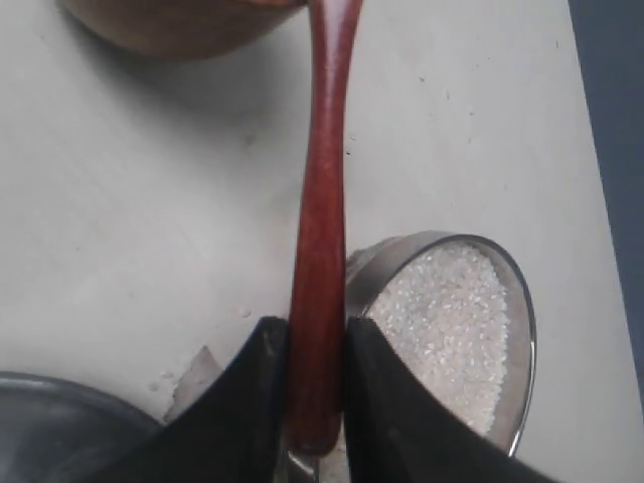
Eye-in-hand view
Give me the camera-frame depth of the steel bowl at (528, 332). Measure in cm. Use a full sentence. The distance from the camera to the steel bowl at (528, 332) comes out to 24.1 centimeters.
